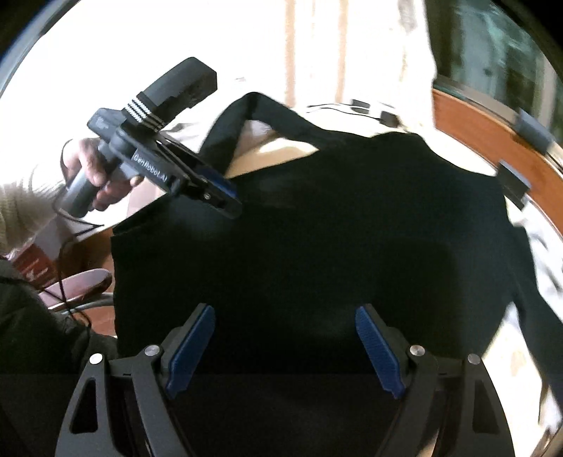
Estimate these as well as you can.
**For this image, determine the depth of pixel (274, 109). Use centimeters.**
35.7 cm.

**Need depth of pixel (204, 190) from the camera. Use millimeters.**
161 mm.

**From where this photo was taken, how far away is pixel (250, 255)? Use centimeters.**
19.0 cm.

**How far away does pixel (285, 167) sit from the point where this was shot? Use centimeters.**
28.4 cm.

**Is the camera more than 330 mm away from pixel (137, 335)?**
Nope.

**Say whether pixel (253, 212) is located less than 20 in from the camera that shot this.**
Yep.

